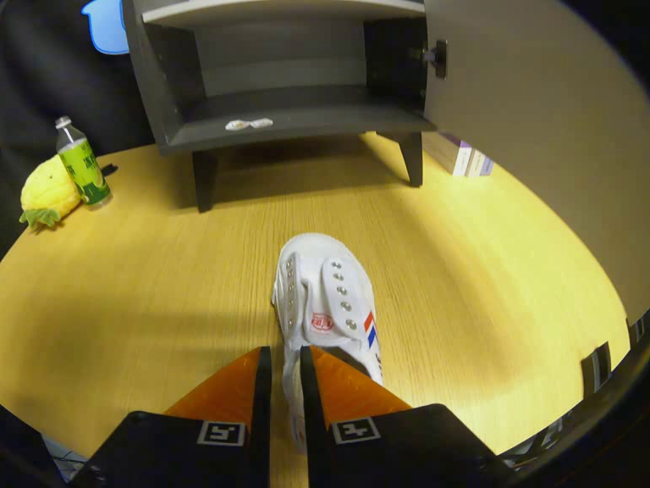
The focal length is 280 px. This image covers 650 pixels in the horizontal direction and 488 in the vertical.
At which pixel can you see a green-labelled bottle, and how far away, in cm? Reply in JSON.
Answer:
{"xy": [81, 163], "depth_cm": 31.4}

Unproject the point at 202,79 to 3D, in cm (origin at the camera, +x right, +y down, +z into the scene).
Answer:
(-23.4, -38.6, 42.8)

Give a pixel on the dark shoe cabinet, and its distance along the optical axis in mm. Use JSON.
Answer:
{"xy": [278, 46], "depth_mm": 409}

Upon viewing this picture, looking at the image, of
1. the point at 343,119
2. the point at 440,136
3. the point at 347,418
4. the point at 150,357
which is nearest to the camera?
the point at 347,418

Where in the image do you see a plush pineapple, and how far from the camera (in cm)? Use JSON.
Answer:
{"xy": [49, 192], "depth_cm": 32.2}

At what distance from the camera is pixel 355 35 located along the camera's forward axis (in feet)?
1.33

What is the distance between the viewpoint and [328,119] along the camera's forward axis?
302 millimetres

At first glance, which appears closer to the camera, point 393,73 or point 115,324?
point 115,324

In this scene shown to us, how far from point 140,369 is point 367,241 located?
0.28 m

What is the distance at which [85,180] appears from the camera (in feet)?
1.10

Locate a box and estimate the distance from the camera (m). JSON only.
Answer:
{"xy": [461, 155], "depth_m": 0.403}

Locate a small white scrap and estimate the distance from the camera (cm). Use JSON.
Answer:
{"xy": [242, 124], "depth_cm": 29.9}

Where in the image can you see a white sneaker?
[327,299]

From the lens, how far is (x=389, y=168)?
44.6 centimetres

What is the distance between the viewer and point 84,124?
0.49m

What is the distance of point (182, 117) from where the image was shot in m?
0.32

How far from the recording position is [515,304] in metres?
0.25

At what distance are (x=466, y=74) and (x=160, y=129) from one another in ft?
1.15

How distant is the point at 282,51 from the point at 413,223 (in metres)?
0.45

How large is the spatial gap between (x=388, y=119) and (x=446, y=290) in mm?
237

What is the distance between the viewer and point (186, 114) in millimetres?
345

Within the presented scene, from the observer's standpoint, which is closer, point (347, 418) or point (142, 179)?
point (347, 418)

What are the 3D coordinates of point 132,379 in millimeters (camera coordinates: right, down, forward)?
(-164, 144, 175)
